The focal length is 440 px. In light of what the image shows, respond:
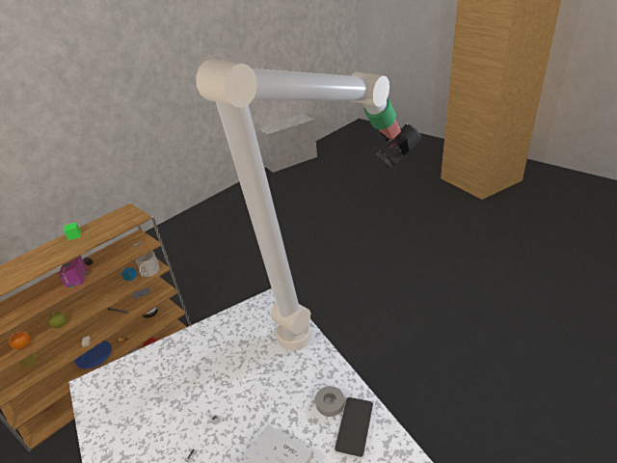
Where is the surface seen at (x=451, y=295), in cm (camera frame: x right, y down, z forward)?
(81.0, 36.3, 249.7)

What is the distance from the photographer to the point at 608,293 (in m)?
2.40

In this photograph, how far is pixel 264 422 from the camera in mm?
1055

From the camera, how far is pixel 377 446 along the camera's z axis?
98.5 cm

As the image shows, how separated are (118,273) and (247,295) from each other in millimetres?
762

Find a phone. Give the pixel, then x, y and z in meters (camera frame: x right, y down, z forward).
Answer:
(354, 428), at (0.105, 0.453, 1.015)

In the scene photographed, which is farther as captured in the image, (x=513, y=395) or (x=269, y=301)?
(x=513, y=395)

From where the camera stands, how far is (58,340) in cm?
205.1

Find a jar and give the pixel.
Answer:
(393, 149)

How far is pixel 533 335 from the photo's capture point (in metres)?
2.22

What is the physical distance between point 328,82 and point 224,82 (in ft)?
0.97

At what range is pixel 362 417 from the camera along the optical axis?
103.6 centimetres

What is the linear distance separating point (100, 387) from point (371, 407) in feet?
2.36

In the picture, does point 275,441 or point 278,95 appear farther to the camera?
point 275,441

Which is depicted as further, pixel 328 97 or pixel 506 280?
pixel 506 280

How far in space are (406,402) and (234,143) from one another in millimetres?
1583

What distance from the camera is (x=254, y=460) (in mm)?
958

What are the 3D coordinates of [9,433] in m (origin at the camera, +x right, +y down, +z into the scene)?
(-1.379, 0.931, 2.033)

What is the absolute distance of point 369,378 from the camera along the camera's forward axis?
82.71 inches
